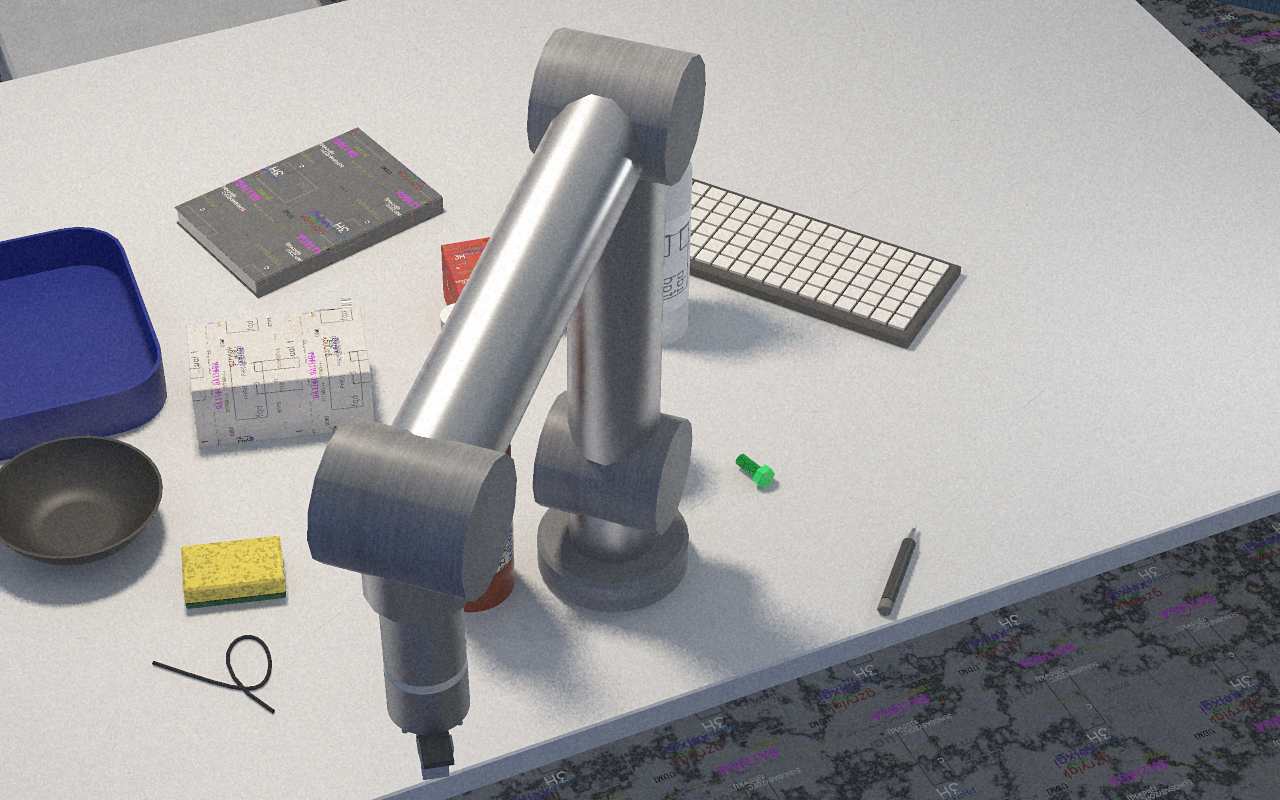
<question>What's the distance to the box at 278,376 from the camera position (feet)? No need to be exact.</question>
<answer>It's roughly 8ft from the lens.</answer>
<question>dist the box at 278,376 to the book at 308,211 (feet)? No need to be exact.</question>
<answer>Just about 1ft.</answer>
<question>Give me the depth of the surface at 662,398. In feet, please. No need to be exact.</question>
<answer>The surface at 662,398 sits about 8ft away.</answer>
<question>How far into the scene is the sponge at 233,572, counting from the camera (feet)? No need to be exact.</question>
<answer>I'd estimate 7ft.</answer>
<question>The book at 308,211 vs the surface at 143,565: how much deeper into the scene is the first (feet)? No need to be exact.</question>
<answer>1ft, approximately.</answer>
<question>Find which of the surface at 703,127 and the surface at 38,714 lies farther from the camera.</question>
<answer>Farther: the surface at 703,127</answer>
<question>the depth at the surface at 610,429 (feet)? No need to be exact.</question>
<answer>Depth: 7ft.</answer>
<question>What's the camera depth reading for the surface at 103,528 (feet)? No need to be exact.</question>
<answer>That's 8ft.</answer>
